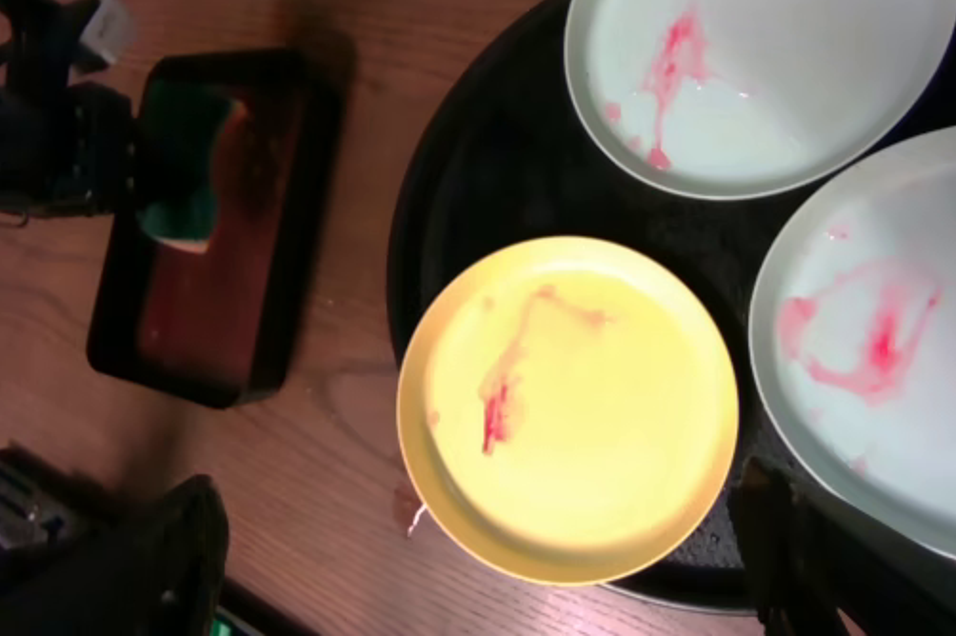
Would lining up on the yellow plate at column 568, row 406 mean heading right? yes
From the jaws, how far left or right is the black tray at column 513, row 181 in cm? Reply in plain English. Approximately 3.0 centimetres right.
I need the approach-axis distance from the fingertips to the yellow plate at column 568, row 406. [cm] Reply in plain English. Around 22.4 centimetres forward.
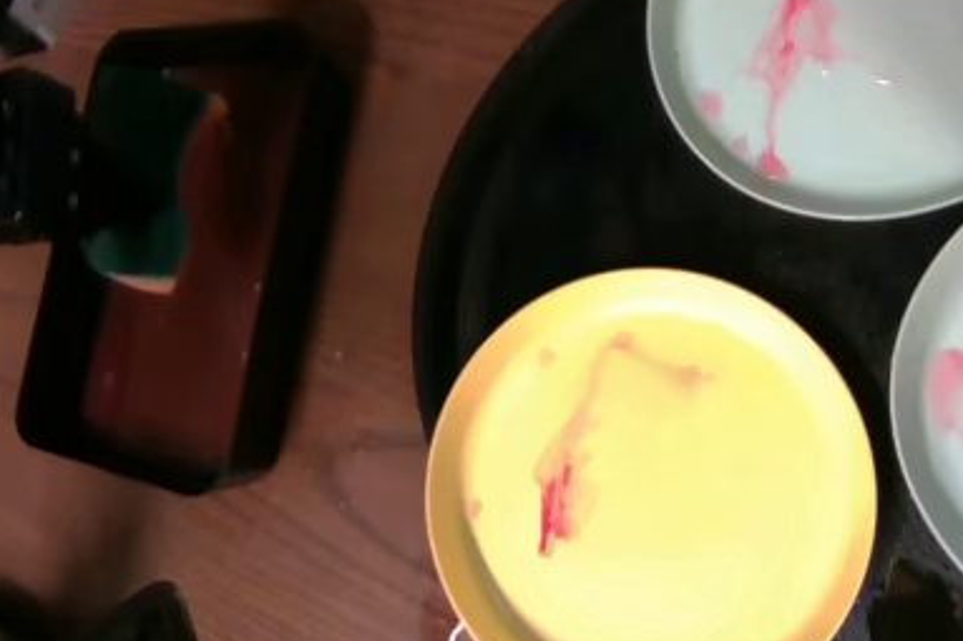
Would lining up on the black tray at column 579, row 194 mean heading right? yes
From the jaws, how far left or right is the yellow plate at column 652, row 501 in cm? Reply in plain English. Approximately 5.9 centimetres right.
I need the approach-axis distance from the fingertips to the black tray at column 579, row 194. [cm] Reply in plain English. Around 32.0 centimetres forward.
